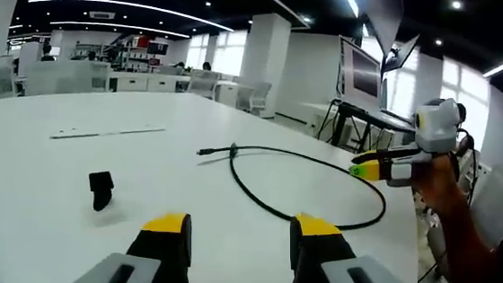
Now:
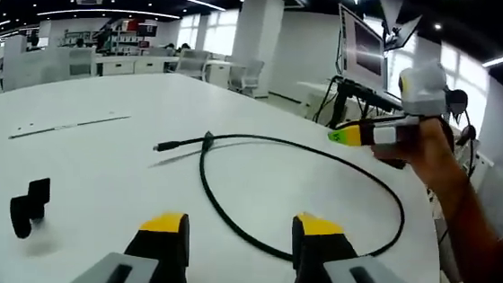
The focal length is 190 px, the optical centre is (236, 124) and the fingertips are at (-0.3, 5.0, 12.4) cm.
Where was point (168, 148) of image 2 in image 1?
[206, 153]
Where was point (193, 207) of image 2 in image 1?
[221, 204]
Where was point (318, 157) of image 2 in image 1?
[320, 166]
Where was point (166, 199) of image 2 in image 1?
[204, 195]
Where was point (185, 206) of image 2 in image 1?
[215, 202]
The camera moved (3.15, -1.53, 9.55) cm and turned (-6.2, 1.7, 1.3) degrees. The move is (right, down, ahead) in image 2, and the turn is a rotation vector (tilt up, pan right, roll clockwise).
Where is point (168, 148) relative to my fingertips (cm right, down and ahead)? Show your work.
In image 1: (206, 153)
Lens distortion: too large to triangulate
Depth by eye ≈ 24.0 cm
Right of the camera ≈ -9.0 cm
Down from the camera ≈ 3.2 cm
Offset = (right, down, depth) − fingertips = (-9.0, 3.2, 24.0) − (-0.3, 5.0, 12.4) = (-8.7, -1.8, 11.6) cm
If I closed now, would that point be between the fingertips? no
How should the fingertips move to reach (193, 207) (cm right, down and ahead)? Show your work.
In image 1: (221, 204)
Lens distortion: too large to triangulate
Depth by eye ≈ 17.6 cm
Right of the camera ≈ -4.3 cm
Down from the camera ≈ 8.4 cm
Offset = (right, down, depth) − fingertips = (-4.3, 8.4, 17.6) − (-0.3, 5.0, 12.4) = (-4.0, 3.4, 5.2) cm
If I closed now, would that point be between the fingertips? no
